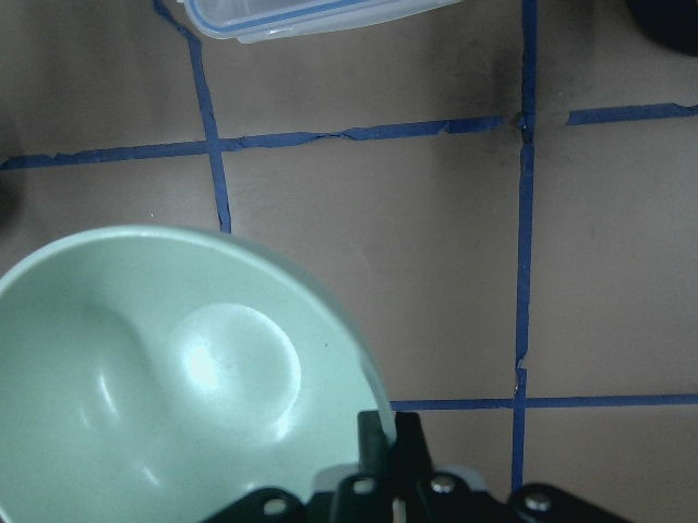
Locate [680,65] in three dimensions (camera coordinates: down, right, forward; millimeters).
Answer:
(-132, 223, 345)

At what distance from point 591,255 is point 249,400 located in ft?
0.996

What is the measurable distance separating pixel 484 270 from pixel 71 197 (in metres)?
0.344

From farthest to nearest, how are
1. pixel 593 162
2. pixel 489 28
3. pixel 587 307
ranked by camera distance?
pixel 587 307, pixel 593 162, pixel 489 28

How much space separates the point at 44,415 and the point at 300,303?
9.6 cm

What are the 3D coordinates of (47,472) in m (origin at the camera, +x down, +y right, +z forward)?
(0.073, -0.104, 0.170)

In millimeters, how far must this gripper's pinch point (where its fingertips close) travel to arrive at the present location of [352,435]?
17

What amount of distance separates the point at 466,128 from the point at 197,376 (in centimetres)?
26.5

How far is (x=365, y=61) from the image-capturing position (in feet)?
1.187

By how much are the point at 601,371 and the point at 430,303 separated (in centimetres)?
15.6

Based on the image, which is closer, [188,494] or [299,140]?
[188,494]

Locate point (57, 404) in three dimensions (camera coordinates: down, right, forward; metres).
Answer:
(0.051, -0.104, 0.174)

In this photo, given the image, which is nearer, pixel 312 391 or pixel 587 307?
pixel 312 391

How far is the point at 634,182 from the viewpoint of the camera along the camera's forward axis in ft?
1.221

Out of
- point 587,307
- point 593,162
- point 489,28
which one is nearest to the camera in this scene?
point 489,28

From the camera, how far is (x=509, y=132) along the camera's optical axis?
369mm

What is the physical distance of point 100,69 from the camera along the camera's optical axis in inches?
14.97

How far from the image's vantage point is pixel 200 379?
19.8cm

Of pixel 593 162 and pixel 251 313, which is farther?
pixel 593 162

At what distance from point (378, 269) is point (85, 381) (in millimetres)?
259

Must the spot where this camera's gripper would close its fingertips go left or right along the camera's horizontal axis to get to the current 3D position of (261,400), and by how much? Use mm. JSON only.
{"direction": "left", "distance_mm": 48}

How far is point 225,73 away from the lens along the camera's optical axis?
1.225 feet

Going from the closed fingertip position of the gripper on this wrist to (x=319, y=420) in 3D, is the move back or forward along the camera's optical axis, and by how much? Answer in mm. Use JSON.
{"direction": "forward", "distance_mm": 26}

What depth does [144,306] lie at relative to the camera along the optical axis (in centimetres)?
18.1

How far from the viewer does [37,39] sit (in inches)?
14.85

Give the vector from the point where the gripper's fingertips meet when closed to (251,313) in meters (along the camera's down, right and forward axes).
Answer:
(-0.039, -0.050, 0.028)

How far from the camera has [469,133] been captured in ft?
1.218
